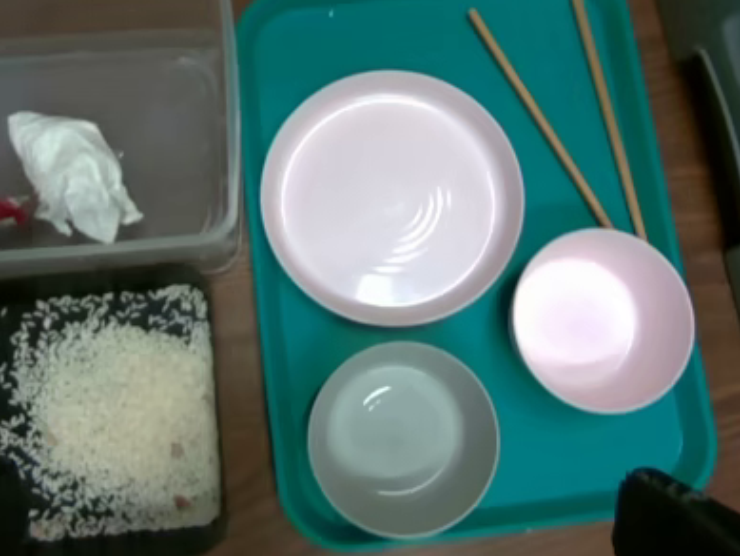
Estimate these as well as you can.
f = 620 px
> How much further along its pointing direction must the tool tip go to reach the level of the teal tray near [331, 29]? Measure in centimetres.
43.8
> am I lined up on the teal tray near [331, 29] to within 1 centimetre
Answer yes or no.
No.
